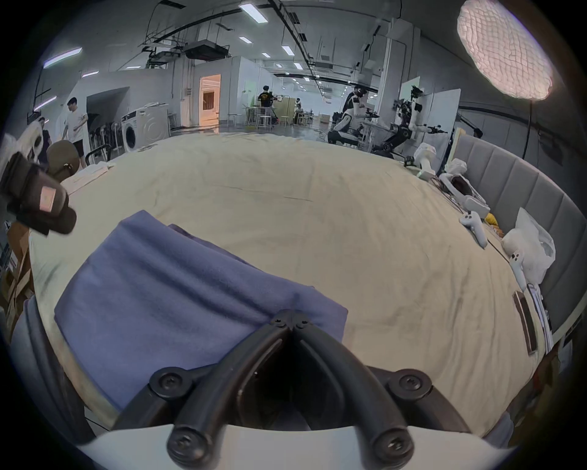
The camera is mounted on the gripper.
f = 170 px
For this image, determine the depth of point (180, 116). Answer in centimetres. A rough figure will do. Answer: Approx. 478 centimeters
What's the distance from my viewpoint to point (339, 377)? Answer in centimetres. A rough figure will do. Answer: Approx. 5 centimeters
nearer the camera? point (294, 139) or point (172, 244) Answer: Point (172, 244)
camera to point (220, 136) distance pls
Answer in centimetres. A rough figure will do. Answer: Approx. 78 centimeters
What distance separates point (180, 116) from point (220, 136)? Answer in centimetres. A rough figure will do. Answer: Approx. 699 centimeters
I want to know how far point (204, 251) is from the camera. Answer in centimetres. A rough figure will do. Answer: Approx. 14 centimeters
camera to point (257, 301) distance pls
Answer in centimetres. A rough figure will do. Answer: Approx. 12 centimeters
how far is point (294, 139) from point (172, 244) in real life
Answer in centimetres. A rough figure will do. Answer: Approx. 84 centimeters
